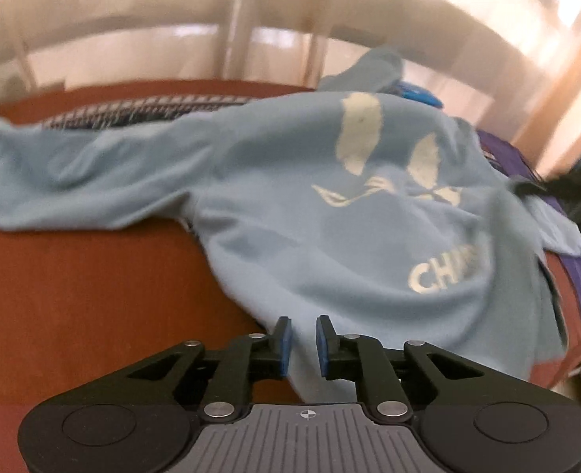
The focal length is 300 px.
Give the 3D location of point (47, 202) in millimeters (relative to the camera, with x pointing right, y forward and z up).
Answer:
(-267, 244, 39)

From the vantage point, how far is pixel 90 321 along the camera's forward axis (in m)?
0.207

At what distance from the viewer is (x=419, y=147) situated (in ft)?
1.406

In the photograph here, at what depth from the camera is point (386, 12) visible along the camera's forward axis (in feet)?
1.662

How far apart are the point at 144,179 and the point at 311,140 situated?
0.665ft

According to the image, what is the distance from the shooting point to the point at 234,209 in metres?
0.279

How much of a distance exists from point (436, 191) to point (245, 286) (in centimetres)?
31.7

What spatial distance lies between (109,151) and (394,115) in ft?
1.263

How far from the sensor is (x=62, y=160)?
25.7cm

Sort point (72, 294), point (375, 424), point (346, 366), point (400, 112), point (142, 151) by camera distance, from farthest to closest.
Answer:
point (400, 112), point (142, 151), point (72, 294), point (346, 366), point (375, 424)

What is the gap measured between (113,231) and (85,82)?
1.598ft

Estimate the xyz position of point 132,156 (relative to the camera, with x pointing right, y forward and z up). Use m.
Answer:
(-0.173, 0.286, 0.088)

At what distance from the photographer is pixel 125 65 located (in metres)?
0.489

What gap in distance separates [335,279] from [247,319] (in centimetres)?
8.4

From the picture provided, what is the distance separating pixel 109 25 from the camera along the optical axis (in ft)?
1.327

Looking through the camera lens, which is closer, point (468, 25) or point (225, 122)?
point (225, 122)

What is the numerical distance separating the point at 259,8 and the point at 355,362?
644mm

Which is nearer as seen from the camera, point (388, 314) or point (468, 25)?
point (388, 314)

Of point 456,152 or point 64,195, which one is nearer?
point 64,195

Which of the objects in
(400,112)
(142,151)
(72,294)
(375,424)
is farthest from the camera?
(400,112)

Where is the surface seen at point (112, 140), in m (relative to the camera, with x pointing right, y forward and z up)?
(-0.205, 0.285, 0.111)

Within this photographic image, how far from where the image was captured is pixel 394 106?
0.399m

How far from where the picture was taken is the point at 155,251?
0.268m
